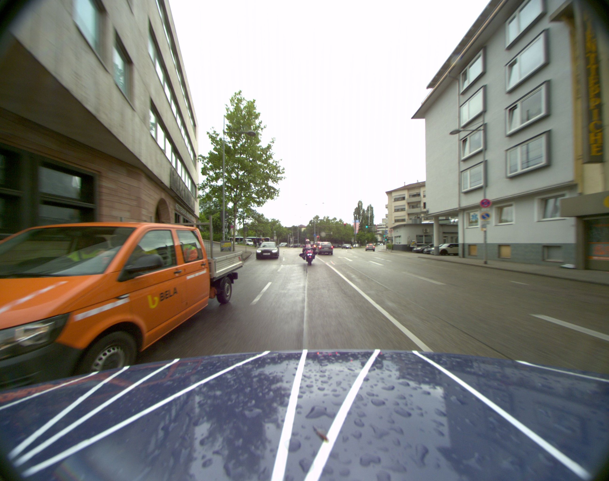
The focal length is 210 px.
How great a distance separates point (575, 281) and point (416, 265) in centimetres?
614

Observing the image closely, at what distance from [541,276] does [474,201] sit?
8.73 meters

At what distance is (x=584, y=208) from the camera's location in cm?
950

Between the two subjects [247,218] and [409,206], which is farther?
[409,206]

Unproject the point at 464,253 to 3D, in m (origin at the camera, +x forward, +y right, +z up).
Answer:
(18.14, 13.51, -0.89)

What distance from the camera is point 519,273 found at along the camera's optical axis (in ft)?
34.4

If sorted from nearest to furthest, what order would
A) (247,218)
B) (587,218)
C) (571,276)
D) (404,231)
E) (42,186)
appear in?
1. (42,186)
2. (571,276)
3. (587,218)
4. (404,231)
5. (247,218)

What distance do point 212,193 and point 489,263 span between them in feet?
71.3

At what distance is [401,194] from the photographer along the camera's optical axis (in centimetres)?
5735

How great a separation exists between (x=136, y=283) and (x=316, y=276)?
26.7 feet

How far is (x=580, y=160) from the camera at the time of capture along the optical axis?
10.3 metres

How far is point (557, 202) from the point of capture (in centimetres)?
1177

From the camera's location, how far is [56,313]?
1.86 meters

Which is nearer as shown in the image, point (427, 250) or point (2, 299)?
point (2, 299)

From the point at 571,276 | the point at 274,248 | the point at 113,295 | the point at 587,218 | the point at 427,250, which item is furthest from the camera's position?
the point at 427,250

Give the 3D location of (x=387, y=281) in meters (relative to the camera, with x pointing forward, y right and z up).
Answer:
(8.19, 3.15, -1.48)

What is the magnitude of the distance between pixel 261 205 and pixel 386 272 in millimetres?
13950

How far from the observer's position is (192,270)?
3.91m

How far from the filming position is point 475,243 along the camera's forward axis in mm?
17118

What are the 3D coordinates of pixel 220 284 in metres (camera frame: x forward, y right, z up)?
(5.06, -2.02, -0.98)

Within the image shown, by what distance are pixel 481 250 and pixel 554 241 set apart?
4.96 meters

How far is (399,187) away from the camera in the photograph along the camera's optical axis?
5888cm
